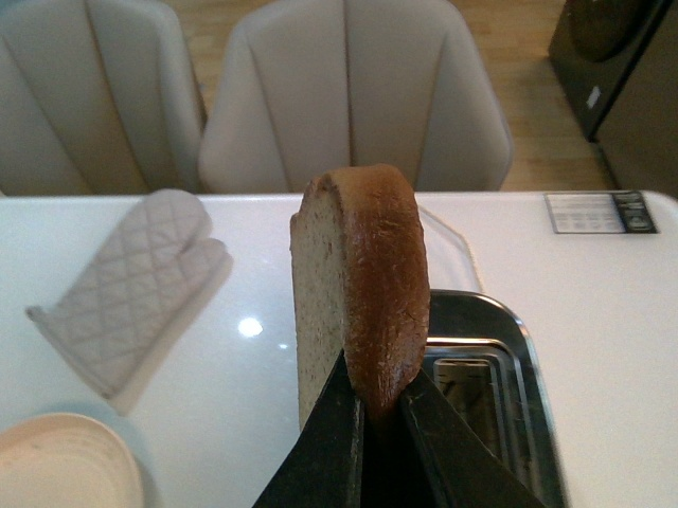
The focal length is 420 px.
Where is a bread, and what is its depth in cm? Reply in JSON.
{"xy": [358, 251], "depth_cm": 8.1}
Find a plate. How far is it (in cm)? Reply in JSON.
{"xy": [61, 459], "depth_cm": 42.6}
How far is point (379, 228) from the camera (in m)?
0.083
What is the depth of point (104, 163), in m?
0.856
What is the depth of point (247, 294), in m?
0.538
